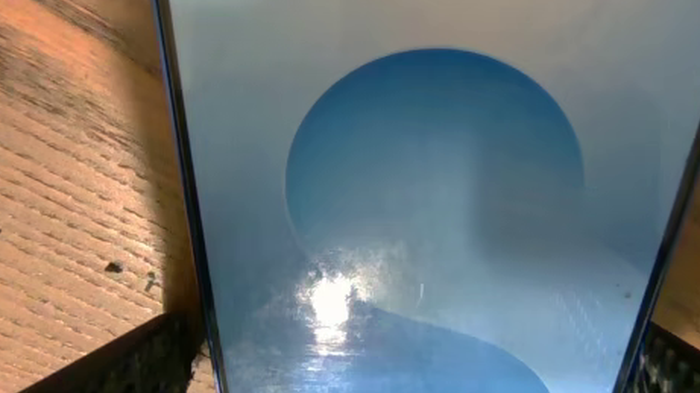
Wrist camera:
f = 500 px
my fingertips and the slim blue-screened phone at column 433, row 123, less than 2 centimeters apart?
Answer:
No
